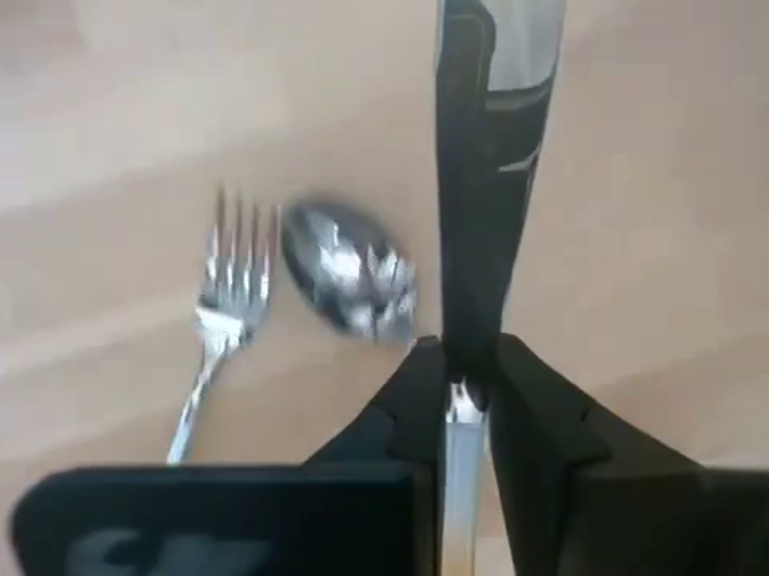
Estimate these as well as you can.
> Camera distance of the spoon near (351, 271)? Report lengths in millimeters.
187 millimeters
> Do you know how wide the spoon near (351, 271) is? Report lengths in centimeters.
4.8 centimeters
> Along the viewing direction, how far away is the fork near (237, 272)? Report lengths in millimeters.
202 millimeters
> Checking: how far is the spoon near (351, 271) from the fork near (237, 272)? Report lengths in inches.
1.9 inches
